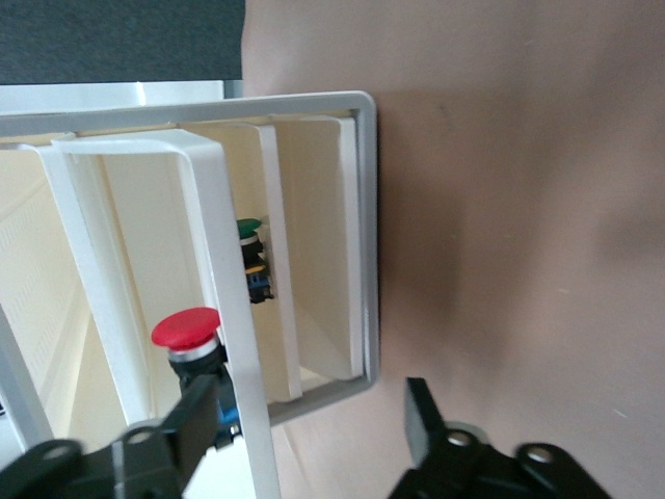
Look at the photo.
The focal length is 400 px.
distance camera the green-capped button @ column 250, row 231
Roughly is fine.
15 inches

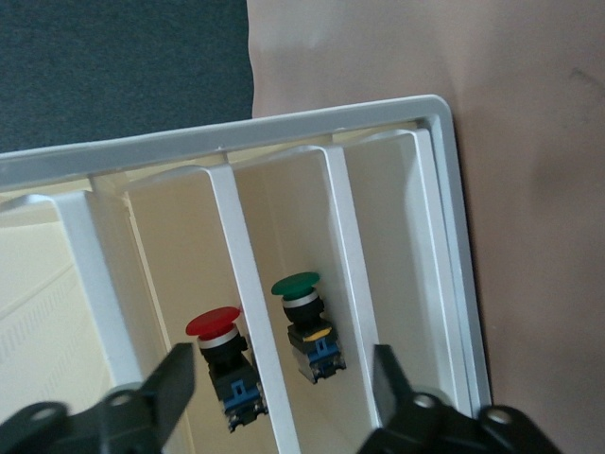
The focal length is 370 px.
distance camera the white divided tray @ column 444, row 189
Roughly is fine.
10 inches

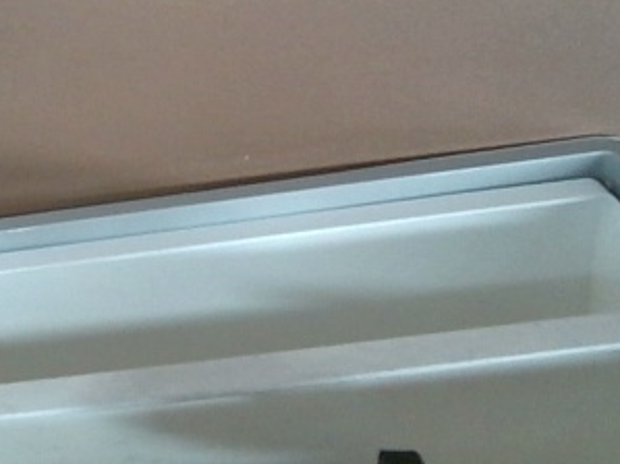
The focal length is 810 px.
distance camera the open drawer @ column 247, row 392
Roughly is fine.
8 inches

